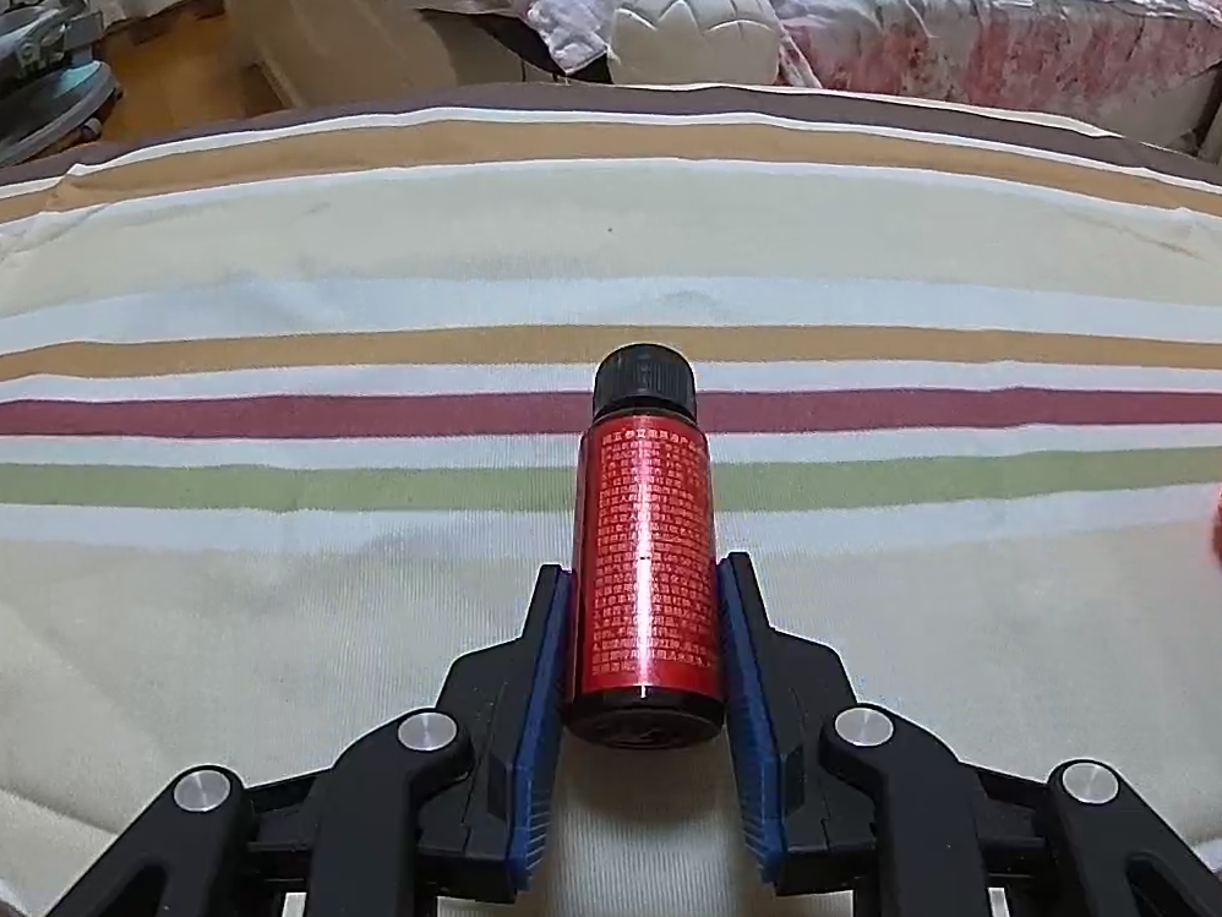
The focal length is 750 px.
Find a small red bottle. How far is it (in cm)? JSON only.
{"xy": [642, 560], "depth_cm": 10.7}
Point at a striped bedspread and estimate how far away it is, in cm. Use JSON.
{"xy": [97, 476], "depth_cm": 14.0}
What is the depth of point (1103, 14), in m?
0.671
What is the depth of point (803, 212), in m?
0.215
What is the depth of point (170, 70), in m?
1.733
